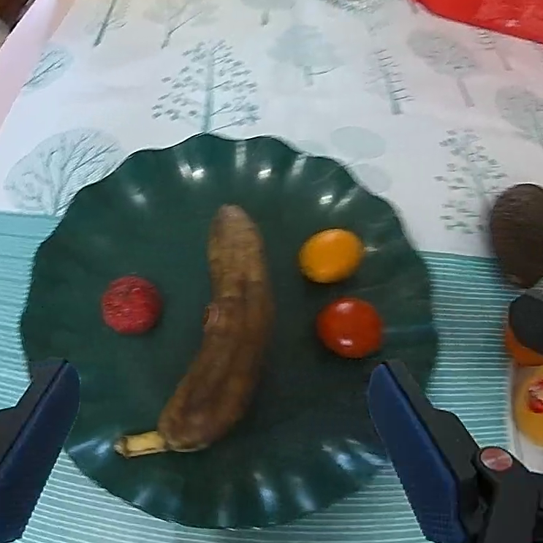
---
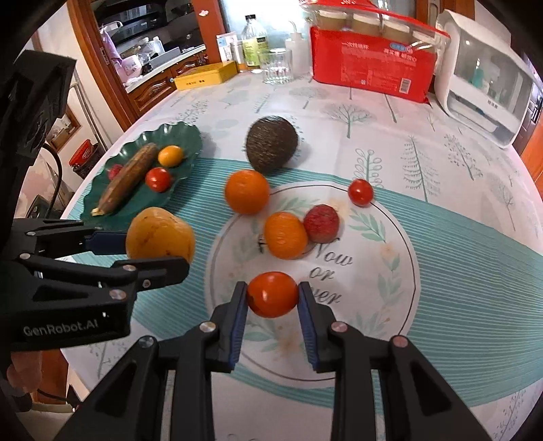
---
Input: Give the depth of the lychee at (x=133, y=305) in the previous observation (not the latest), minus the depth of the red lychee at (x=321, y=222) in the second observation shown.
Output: 69 millimetres.
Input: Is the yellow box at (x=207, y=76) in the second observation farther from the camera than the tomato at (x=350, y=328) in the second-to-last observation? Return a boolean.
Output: True
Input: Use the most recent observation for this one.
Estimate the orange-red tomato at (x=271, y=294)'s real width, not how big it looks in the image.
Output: 28 millimetres.
